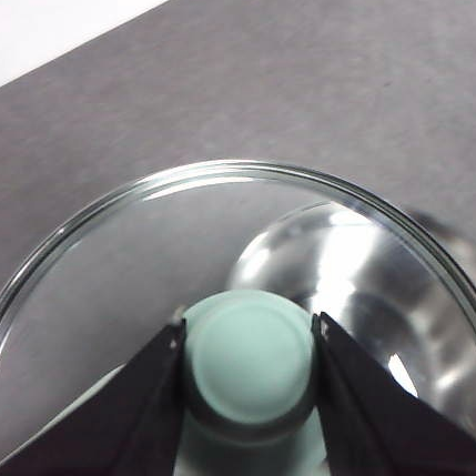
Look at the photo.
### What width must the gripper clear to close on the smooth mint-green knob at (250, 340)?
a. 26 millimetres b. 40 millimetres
a

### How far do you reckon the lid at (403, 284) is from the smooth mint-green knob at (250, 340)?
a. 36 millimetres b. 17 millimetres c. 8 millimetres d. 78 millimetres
d

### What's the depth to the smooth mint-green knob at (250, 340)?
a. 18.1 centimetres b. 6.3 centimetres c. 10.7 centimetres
c

